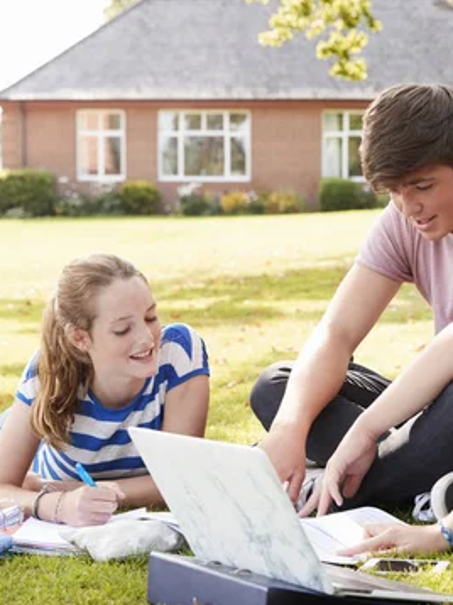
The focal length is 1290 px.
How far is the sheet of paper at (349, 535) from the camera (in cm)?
382.6
